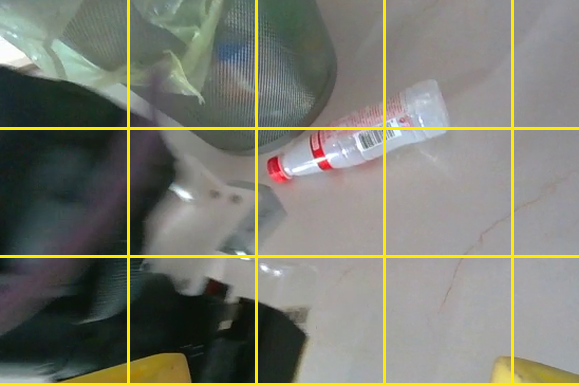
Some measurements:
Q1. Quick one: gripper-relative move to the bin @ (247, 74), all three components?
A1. Left by 0.088 meters, up by 0.025 meters, forward by 0.349 meters

